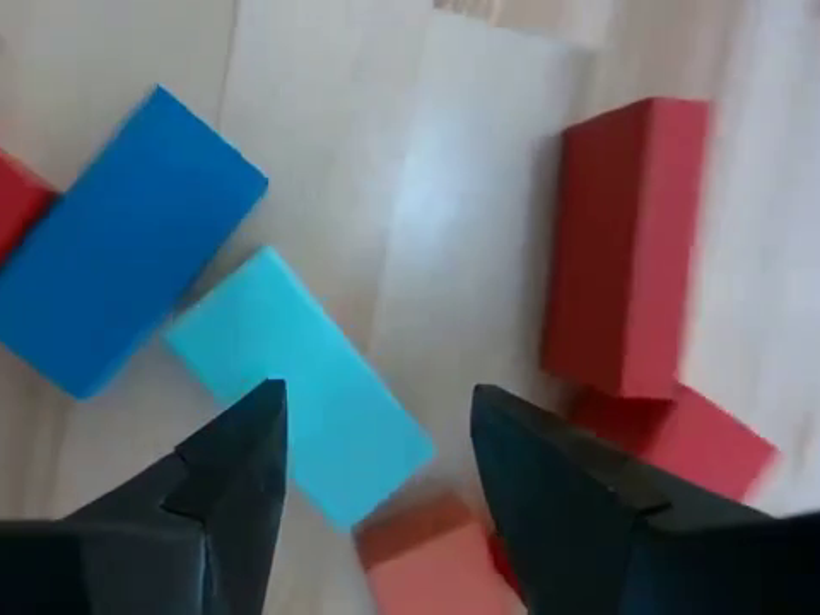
<question>After rotating this photo by 360 degrees, is the red bar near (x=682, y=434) to the right or left of the blue block near (x=89, y=284)?</question>
<answer>right</answer>
<question>Suppose someone at the camera is told the red bar is leftward of the blue block near (x=89, y=284). Were they told the truth?</question>
<answer>no</answer>
